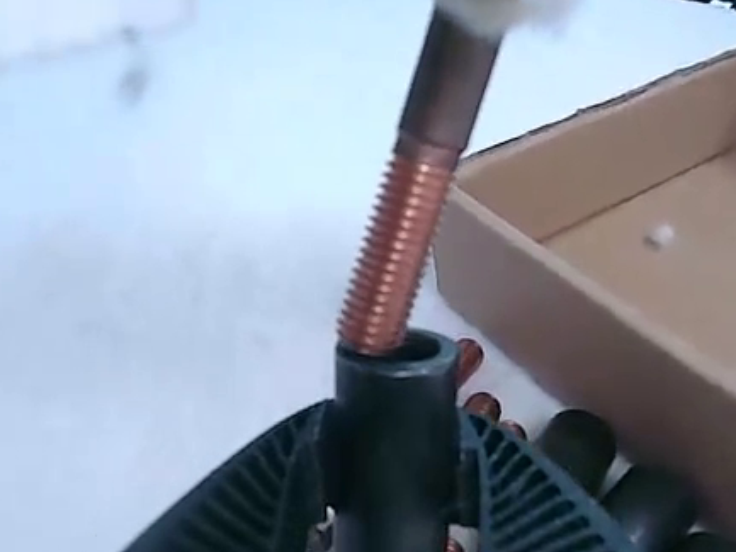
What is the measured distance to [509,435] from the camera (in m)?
0.12

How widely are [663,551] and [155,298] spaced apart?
16.7cm

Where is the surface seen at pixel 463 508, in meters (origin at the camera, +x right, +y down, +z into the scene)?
(0.015, 0.036, 0.115)

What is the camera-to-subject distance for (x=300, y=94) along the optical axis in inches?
14.06

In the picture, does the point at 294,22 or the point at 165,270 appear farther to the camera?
the point at 294,22

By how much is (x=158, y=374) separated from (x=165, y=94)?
0.615ft

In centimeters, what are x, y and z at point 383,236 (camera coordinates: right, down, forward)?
(0.2, -0.5, 10.7)

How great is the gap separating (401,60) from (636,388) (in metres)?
0.25

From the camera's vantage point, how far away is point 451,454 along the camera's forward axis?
11.6cm

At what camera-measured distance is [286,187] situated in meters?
0.29

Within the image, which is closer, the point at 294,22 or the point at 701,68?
the point at 701,68

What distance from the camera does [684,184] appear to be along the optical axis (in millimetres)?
261

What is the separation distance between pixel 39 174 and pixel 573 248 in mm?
212

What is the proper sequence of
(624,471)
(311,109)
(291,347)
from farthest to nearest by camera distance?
(311,109) → (291,347) → (624,471)

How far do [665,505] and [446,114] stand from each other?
10.7cm

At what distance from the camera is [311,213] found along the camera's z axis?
280 mm

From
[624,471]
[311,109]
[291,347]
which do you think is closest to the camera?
[624,471]

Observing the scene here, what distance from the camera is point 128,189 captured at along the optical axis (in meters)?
0.30

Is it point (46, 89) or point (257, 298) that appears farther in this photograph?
point (46, 89)

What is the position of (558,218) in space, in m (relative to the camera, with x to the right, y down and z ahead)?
(0.061, -0.018, 0.243)

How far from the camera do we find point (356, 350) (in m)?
0.11

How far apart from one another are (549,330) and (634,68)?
0.683 feet

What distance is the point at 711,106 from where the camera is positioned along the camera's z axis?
0.829 feet
